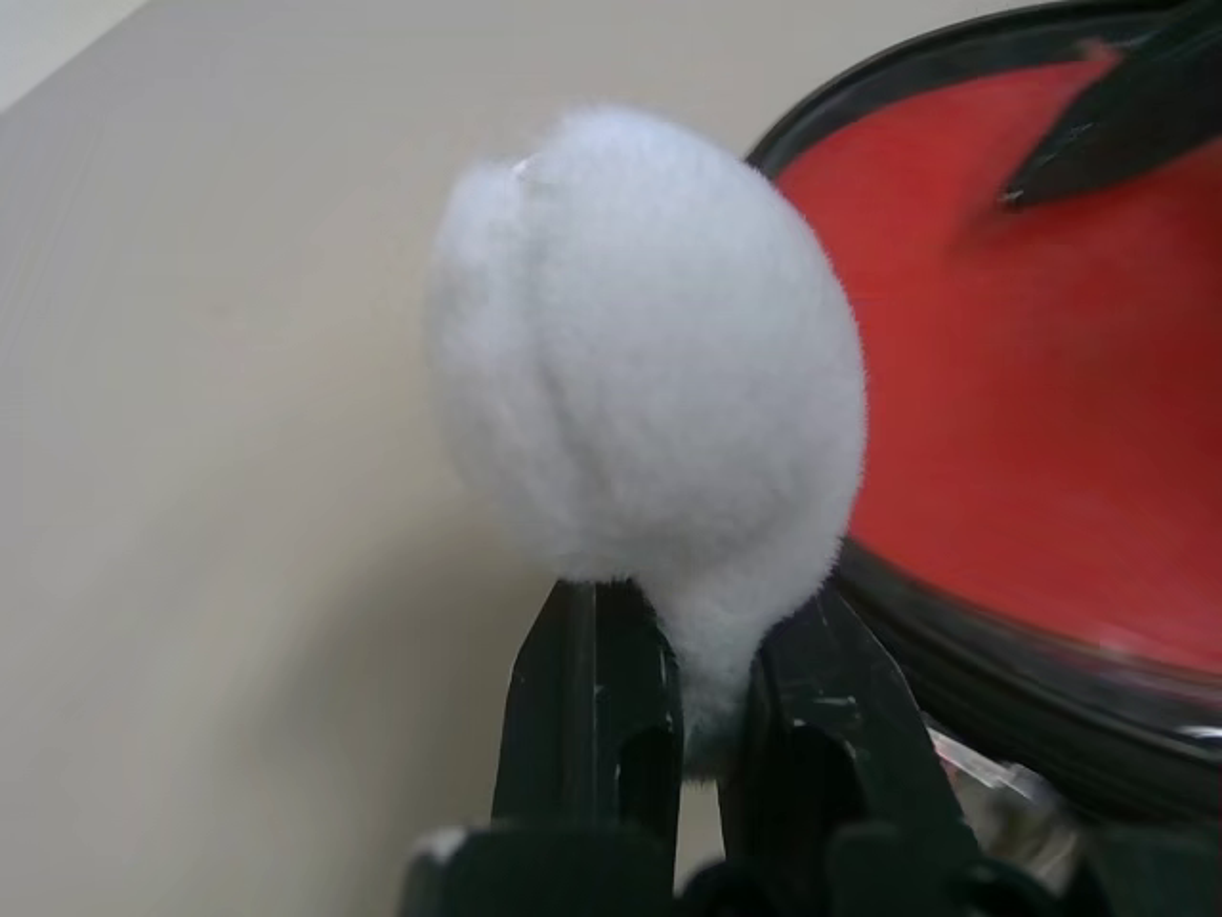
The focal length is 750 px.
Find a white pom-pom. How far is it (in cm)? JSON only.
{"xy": [642, 411], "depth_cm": 5.7}
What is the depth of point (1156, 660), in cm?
8.5
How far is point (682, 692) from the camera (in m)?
0.066
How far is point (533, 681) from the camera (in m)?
0.066
